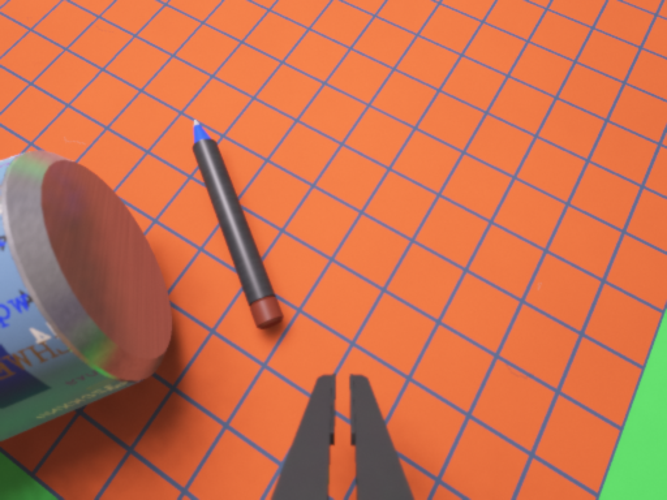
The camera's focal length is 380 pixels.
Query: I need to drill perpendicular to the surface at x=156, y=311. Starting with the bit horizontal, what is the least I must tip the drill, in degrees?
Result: 0
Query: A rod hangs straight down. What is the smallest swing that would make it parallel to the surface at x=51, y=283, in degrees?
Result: 39
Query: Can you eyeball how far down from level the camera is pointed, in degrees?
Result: 73
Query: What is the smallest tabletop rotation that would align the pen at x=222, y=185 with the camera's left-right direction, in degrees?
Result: 67
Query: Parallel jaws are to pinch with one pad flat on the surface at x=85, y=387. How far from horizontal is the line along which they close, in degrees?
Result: 17
